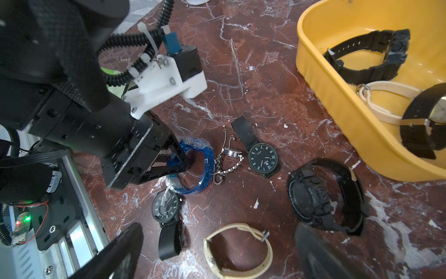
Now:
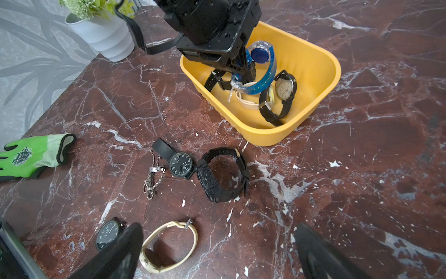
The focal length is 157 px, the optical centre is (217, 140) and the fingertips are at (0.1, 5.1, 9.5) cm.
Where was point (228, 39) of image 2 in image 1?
out of view
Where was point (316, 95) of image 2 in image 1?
out of view
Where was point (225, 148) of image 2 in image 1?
[336, 162]
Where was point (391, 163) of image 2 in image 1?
out of view
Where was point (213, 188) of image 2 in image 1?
[323, 215]
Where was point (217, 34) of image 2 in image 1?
out of view
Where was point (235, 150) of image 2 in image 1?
[350, 171]
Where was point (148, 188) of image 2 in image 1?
[217, 171]
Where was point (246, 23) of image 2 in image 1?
out of view
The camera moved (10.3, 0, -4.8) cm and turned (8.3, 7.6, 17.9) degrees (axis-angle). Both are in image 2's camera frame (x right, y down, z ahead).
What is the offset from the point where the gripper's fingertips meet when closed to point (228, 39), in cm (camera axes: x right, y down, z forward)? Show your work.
Same point in image 1: out of view, so can't triangulate
Estimated depth: about 16.6 cm
Right of the camera: about 1.1 cm
Down from the camera: about -10.0 cm
Offset = (right, down, depth) - fingertips = (1.1, -10.0, 16.6) - (0.1, 5.1, 9.5) = (1.0, -15.1, 7.1) cm
Between the fingers? no
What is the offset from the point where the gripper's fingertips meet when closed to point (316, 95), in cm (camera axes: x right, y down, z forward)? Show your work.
Same point in image 1: out of view, so can't triangulate
Estimated depth: about 25.6 cm
Right of the camera: about 16.2 cm
Down from the camera: about -6.9 cm
Offset = (right, down, depth) - fingertips = (16.2, -6.9, 25.6) - (0.1, 5.1, 9.5) = (16.1, -12.0, 16.1) cm
Between the fingers? no
